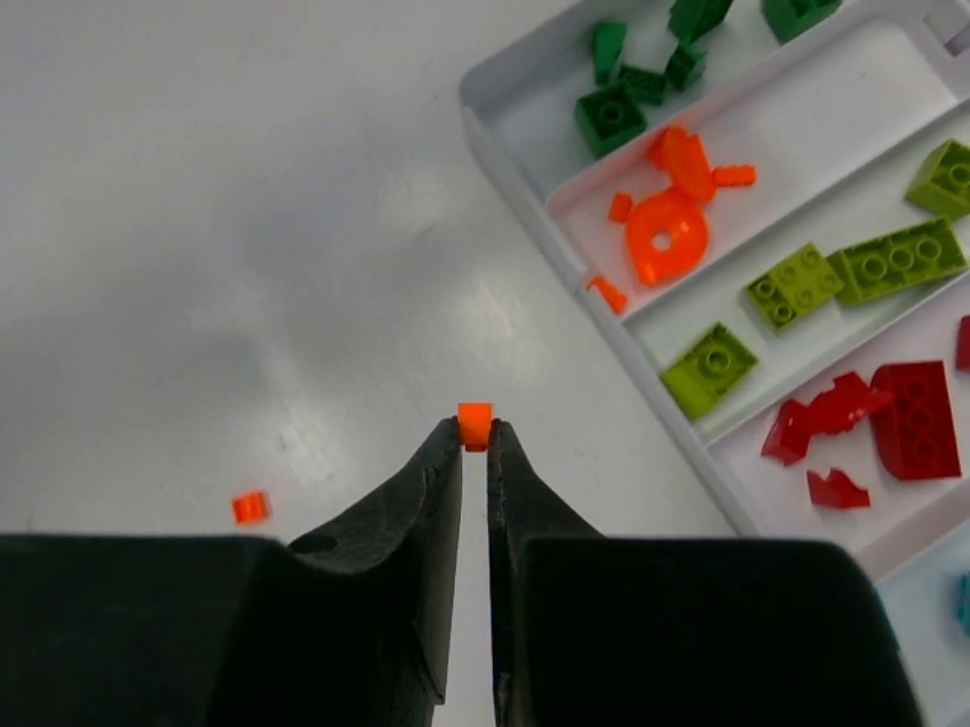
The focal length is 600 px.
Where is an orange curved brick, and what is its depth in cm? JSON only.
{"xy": [669, 212], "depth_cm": 34.4}
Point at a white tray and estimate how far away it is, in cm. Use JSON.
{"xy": [837, 114], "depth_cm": 36.2}
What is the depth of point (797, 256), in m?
0.333
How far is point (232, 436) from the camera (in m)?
0.357
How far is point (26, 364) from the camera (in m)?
0.368
